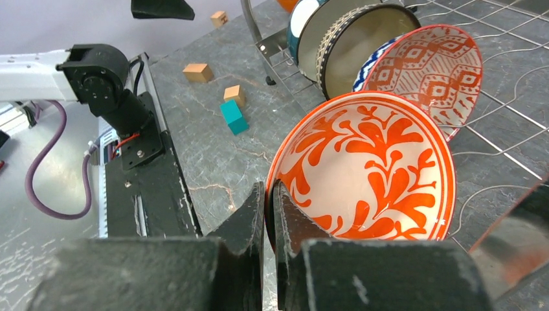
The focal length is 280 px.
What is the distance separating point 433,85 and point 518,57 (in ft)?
0.562

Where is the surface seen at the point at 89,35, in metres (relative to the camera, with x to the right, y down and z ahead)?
(-0.424, -0.280, 0.641)

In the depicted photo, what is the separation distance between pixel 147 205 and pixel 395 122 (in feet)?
1.099

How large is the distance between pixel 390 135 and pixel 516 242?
78 millimetres

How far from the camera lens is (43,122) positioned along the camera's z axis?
0.633 metres

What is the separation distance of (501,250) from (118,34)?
2.595 ft

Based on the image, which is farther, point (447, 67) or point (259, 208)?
point (447, 67)

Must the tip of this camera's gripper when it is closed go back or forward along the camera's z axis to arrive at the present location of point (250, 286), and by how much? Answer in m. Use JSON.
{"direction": "back", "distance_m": 0.094}

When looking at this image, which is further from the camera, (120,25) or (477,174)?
(120,25)

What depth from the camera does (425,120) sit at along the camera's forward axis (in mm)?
153

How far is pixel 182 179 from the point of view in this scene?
39.4cm

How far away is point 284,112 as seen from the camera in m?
0.409

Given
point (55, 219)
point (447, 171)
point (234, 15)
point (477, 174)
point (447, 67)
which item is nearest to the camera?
point (447, 171)

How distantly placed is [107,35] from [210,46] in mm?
262

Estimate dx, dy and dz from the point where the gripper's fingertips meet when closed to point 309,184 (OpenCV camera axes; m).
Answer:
(0.022, -0.001, 0.013)

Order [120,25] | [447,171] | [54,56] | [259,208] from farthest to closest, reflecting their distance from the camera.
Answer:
1. [120,25]
2. [54,56]
3. [447,171]
4. [259,208]

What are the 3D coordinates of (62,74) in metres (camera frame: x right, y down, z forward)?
(-0.283, -0.110, 0.372)

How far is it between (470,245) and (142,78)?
64.6 cm

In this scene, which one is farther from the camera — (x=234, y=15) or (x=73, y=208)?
(x=234, y=15)

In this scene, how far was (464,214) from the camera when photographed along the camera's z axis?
0.824 feet

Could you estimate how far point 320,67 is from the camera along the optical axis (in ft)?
0.866

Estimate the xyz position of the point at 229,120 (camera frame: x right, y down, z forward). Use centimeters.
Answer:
(-6.2, -5.0, 39.7)

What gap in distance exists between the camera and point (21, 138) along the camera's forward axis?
0.620 metres

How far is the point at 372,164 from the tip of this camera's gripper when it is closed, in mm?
66

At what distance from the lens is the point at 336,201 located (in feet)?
0.554

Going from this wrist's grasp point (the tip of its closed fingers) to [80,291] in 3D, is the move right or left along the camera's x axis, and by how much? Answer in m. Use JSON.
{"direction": "left", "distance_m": 0.020}

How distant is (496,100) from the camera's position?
312 mm
